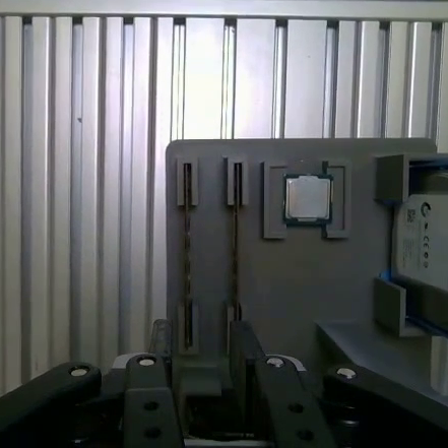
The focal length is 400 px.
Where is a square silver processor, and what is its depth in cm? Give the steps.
Location: (307, 191)
Opposite edges: (307, 175), (307, 221)
Apparent span = 221 - 175 = 46 px
Actual span ≈ 3.4 cm
Depth = focal length × actual span / apparent span = 400 × 3.4 / 46 = 29.6 cm
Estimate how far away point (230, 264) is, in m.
0.308
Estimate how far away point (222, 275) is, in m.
0.309
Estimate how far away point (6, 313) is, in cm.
32.1
